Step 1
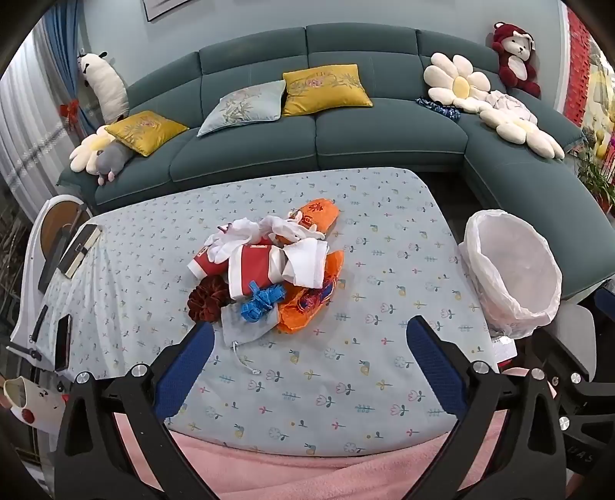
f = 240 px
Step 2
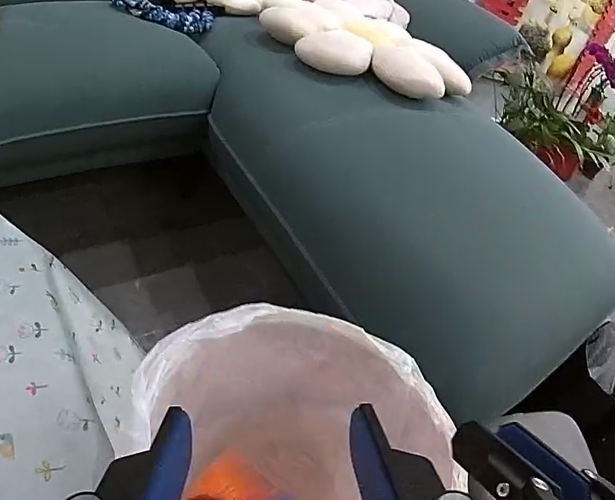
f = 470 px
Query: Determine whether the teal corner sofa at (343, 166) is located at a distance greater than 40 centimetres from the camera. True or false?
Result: true
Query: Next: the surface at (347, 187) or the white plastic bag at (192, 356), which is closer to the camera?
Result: the white plastic bag at (192, 356)
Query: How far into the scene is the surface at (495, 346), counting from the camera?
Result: about 56.4 centimetres
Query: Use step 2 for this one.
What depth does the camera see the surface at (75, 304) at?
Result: about 41.3 centimetres
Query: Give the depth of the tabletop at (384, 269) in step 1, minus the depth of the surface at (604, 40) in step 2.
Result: -183.5 centimetres
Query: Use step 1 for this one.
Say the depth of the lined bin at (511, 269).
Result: about 42.5 centimetres
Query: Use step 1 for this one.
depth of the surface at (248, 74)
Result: about 112.8 centimetres
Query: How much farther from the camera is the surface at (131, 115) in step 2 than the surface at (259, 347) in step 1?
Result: 46.7 centimetres
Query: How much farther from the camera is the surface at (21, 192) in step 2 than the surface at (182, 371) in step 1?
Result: 88.8 centimetres
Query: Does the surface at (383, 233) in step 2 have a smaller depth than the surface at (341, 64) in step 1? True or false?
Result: true
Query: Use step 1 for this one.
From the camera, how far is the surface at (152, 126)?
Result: about 103.9 centimetres
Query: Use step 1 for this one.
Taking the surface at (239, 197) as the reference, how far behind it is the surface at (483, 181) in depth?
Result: about 15.4 centimetres
